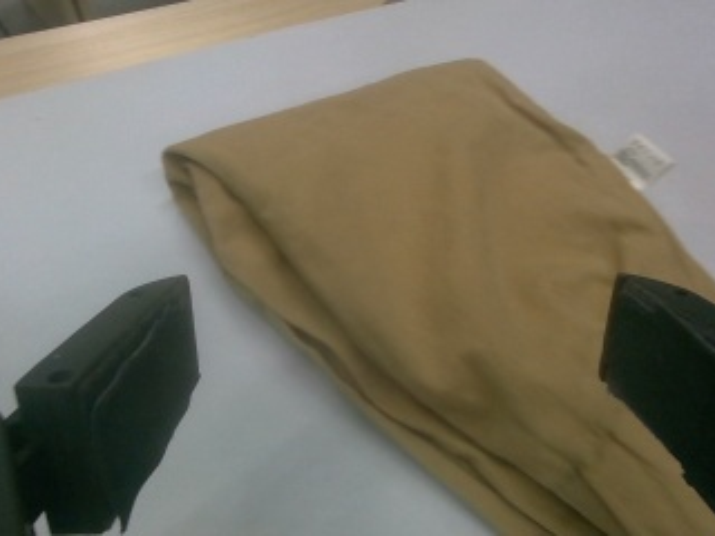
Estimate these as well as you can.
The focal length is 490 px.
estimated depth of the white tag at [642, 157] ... 22 centimeters
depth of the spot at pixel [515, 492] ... 15 centimeters
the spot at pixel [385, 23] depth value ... 32 centimeters
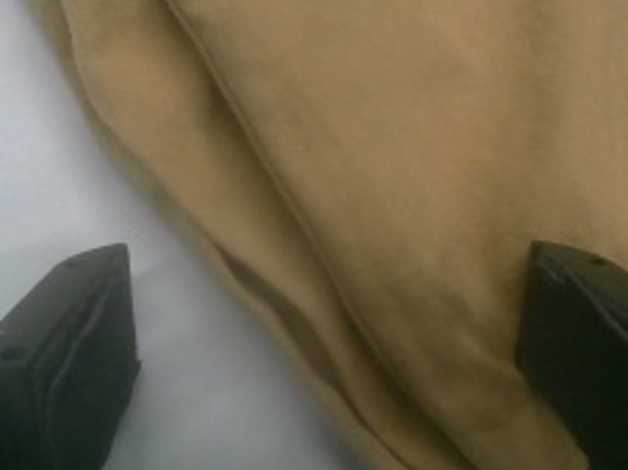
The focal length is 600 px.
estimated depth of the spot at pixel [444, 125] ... 10 centimeters
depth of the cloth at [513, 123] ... 10 centimeters
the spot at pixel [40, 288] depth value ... 7 centimeters
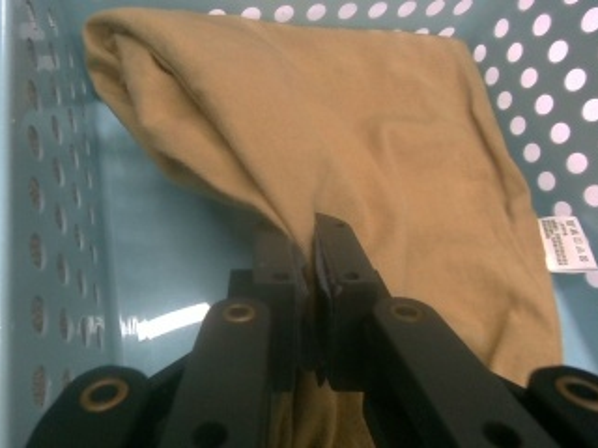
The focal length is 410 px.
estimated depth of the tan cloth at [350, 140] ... 17 centimeters
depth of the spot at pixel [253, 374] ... 6 centimeters
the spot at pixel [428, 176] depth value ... 18 centimeters
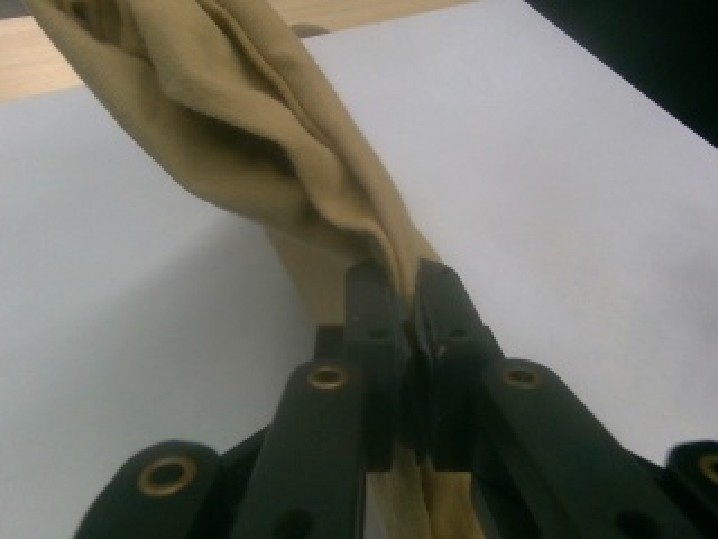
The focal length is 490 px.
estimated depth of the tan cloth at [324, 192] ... 10 centimeters
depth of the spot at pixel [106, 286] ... 21 centimeters
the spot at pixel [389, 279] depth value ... 10 centimeters
